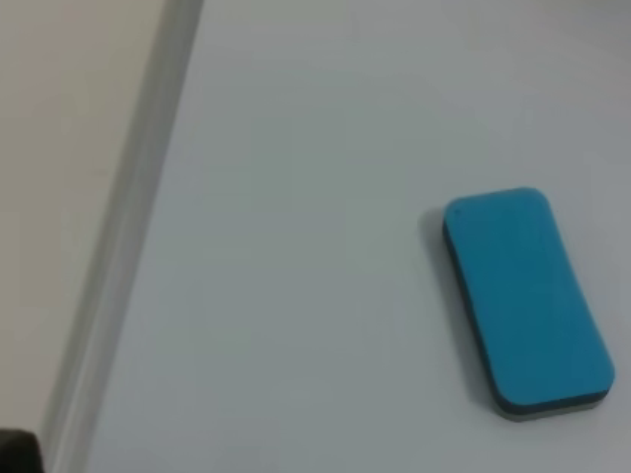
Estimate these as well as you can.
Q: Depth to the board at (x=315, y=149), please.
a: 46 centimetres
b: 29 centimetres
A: a
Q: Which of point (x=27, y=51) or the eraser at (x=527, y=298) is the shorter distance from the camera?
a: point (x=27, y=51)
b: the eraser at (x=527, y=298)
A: b
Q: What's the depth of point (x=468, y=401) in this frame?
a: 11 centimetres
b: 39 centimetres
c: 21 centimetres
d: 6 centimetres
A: b
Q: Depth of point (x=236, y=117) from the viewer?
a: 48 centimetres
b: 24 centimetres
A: a
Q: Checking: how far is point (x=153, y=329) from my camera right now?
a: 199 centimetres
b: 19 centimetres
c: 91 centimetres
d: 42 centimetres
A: d
